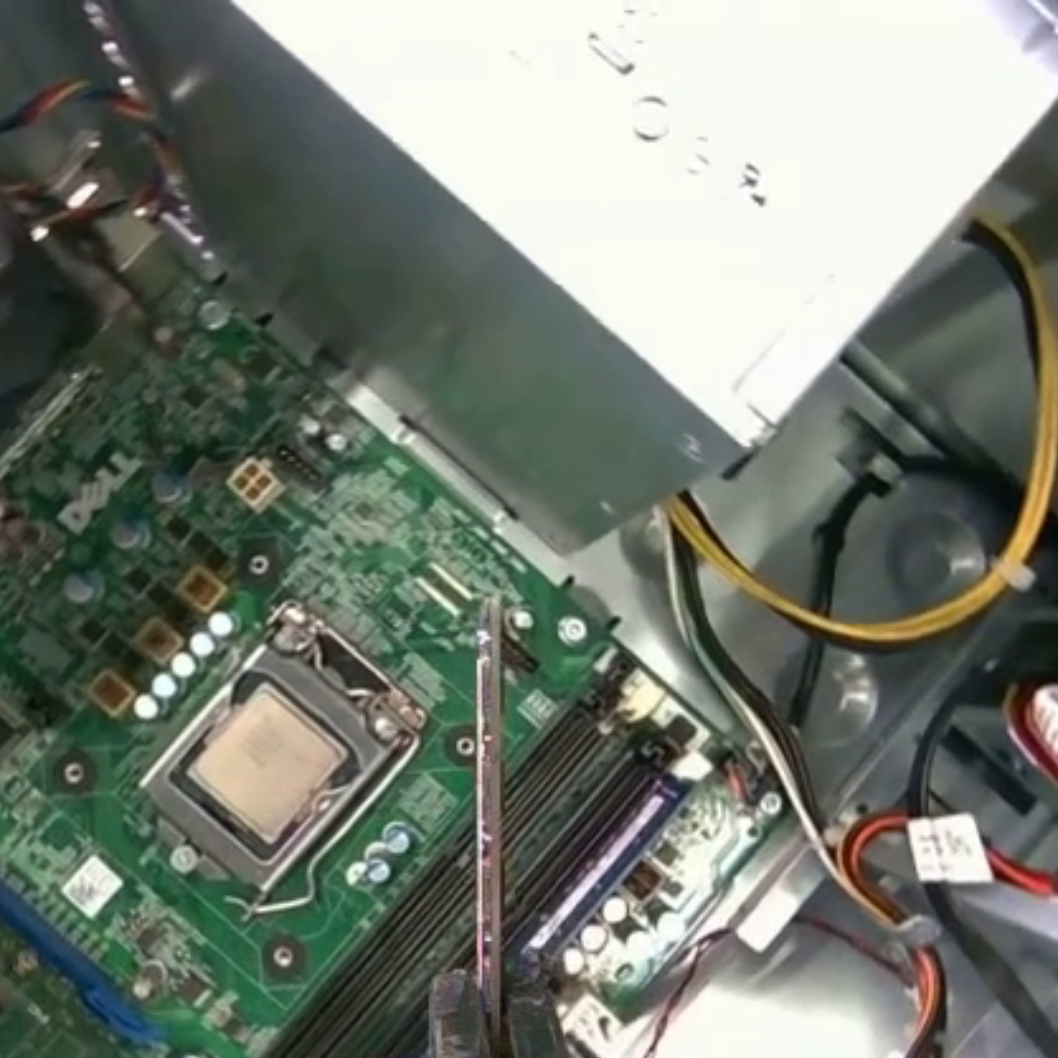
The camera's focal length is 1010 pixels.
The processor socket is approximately 67mm in width.
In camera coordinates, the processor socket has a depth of 269mm.
